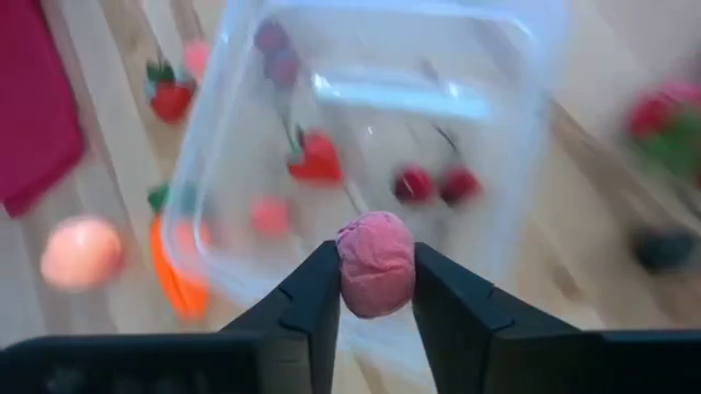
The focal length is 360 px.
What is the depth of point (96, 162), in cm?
31.9
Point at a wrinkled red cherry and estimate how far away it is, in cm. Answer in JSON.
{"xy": [412, 190], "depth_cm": 21.5}
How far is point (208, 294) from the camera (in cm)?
26.5
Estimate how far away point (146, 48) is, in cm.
31.2
